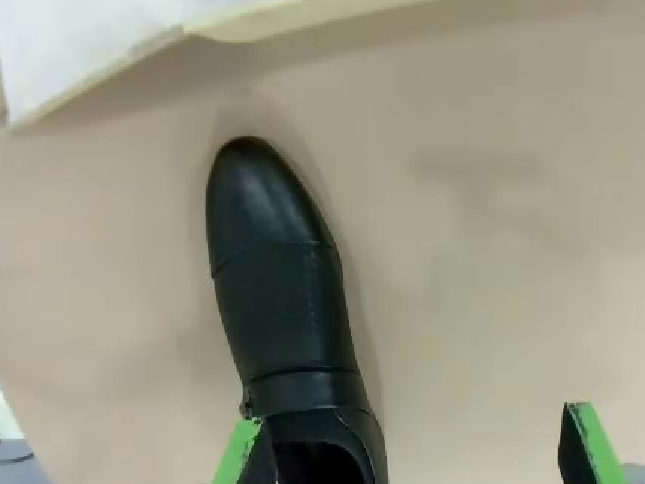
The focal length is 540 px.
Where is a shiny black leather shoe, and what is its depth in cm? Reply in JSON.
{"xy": [272, 248], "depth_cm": 31.2}
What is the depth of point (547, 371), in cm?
38.8
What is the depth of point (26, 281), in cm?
38.0
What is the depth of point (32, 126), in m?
0.337
